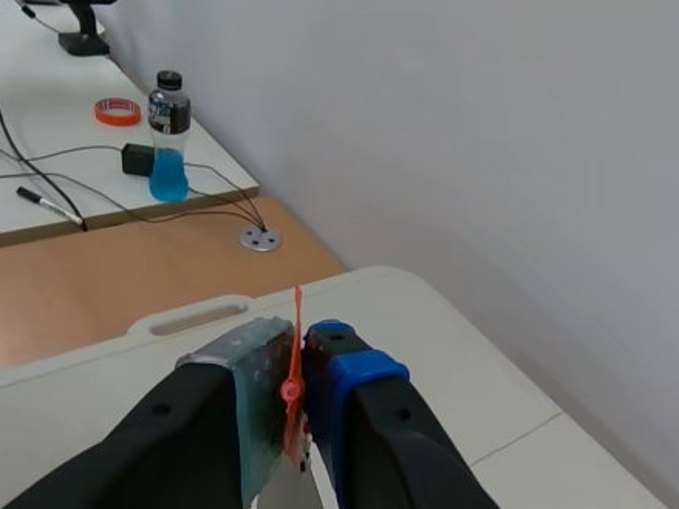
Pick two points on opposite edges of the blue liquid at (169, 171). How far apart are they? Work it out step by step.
Physical size ≈ 8.9 cm
Endpoints: (169, 149), (169, 200)
Apparent size = 200 - 149 = 51 px
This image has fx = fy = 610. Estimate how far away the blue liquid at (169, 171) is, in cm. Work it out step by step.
Depth = focal length × physical size / apparent size = 610 × 8.9 / 51 = 106.5 cm
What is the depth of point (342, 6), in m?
0.869
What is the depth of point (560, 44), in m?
0.640
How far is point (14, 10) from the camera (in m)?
1.537
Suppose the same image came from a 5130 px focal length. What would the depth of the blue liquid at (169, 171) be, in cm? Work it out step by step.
Depth = focal length × physical size / apparent size = 5130 × 8.9 / 51 = 895.2 cm
